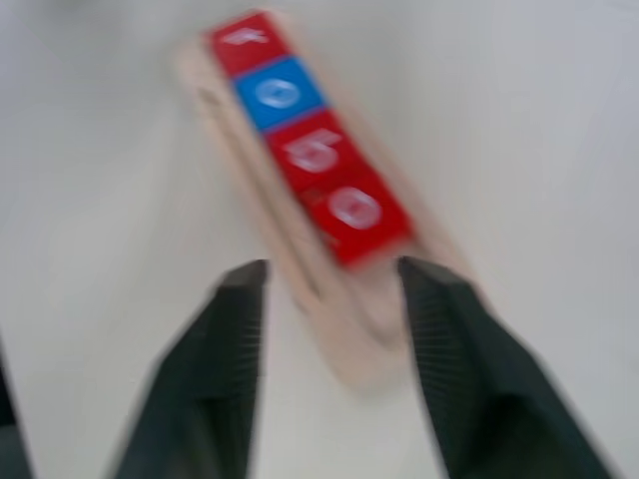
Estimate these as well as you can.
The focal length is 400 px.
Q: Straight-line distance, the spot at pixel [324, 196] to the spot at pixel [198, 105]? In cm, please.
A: Roughly 7.6 centimetres
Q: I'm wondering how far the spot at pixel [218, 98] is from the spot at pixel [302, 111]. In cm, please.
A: Roughly 4.0 centimetres
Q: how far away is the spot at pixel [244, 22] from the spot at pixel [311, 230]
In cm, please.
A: Roughly 11.0 centimetres
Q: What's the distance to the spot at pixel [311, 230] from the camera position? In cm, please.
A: Roughly 14.8 centimetres
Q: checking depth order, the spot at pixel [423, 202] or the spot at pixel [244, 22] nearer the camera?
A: The spot at pixel [423, 202]
